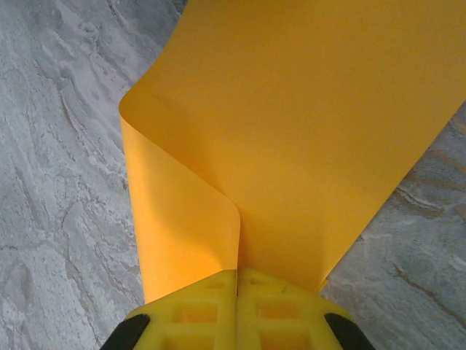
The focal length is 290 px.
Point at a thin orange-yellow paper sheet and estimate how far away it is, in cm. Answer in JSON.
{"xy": [284, 114], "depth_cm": 8.9}
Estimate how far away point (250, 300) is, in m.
0.07
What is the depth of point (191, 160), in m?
0.11
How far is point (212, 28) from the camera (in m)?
0.10
